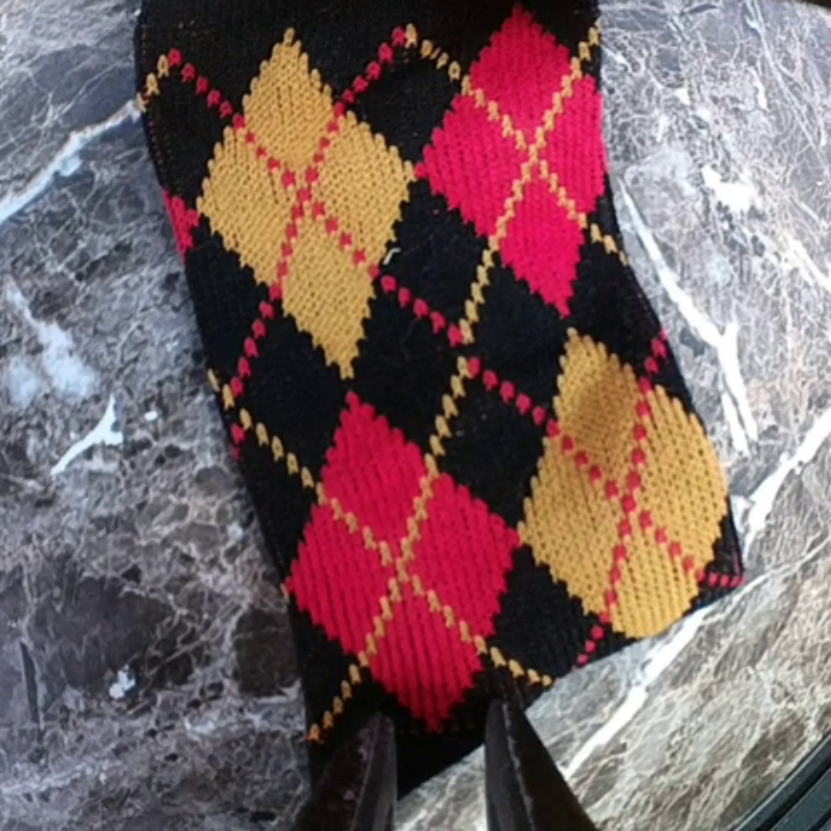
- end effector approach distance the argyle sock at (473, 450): 3cm
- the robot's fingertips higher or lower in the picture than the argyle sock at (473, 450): lower
